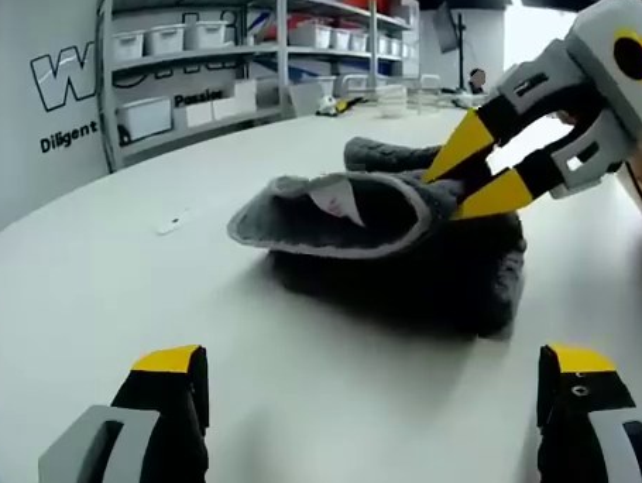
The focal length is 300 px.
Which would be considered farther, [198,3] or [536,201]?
[198,3]

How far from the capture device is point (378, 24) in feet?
12.08

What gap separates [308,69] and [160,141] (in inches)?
90.57

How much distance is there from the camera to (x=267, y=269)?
266 mm

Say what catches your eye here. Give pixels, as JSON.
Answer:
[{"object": "small white label", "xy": [335, 199]}, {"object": "grey towel", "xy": [387, 242]}, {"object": "white table", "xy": [98, 291]}]

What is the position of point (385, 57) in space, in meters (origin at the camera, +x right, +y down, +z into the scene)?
(0.829, -2.583, 3.559)

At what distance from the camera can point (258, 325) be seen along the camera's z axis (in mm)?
205

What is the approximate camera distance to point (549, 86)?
0.12 m

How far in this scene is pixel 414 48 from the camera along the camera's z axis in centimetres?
427.1

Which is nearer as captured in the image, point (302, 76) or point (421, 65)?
point (302, 76)

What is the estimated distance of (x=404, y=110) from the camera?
106.7cm

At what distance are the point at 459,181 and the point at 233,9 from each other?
10.778 ft

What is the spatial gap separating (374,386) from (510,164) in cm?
53.4

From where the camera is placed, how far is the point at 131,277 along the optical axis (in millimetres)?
268

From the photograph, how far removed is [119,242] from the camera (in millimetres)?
340

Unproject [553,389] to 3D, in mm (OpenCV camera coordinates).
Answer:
(70, 49, 64)

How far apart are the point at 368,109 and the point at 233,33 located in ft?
6.93
